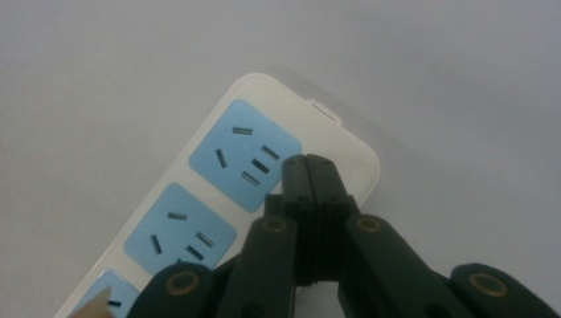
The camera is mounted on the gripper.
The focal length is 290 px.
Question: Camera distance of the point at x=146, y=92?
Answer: around 5.9 inches

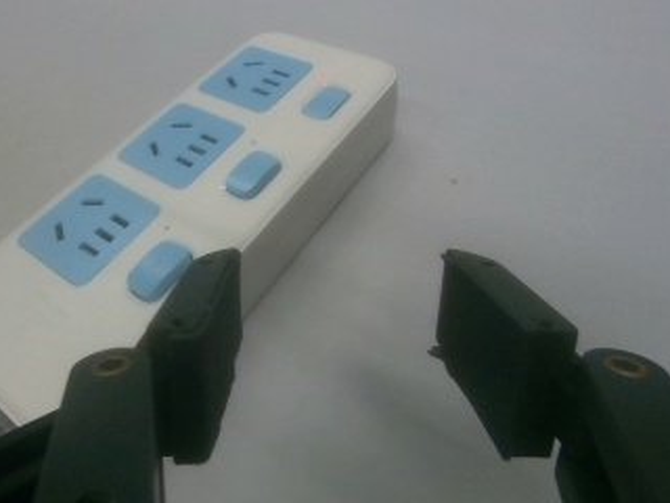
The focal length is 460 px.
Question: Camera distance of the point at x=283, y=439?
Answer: around 5.0 inches

